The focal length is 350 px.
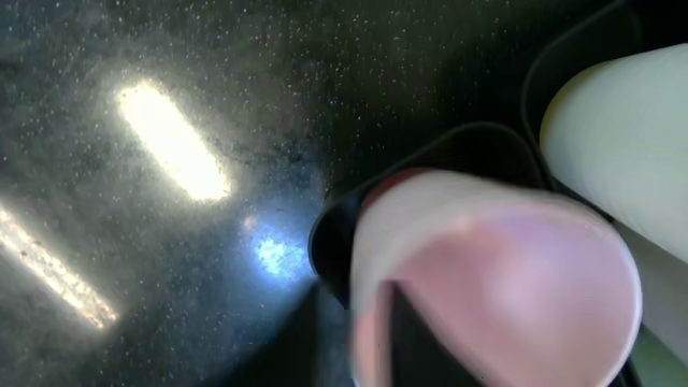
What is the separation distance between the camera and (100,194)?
0.509 ft

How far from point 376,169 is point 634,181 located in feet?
0.306

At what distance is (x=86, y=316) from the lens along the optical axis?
17.0 centimetres

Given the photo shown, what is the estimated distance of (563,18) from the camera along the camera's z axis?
155 mm

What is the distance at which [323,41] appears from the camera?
148 mm

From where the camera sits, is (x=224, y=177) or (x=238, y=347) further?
(x=238, y=347)

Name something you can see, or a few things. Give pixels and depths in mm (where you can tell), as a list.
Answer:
- cream cup (624, 129): 110 mm
- pink cup (495, 290)

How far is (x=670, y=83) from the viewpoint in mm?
100

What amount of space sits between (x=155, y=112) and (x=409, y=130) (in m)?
0.112

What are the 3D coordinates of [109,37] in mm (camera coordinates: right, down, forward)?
(-91, -63, 139)

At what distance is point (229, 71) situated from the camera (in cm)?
14.6

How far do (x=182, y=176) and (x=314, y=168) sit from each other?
6.0 centimetres

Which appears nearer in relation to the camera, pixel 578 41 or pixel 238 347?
pixel 578 41

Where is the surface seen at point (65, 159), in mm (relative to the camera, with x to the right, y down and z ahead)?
(-118, -15, 150)

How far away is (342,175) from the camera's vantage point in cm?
16.4

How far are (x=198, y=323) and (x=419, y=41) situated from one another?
0.564ft

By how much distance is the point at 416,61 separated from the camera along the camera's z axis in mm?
154

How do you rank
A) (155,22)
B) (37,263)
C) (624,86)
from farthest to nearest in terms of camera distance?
(37,263)
(155,22)
(624,86)
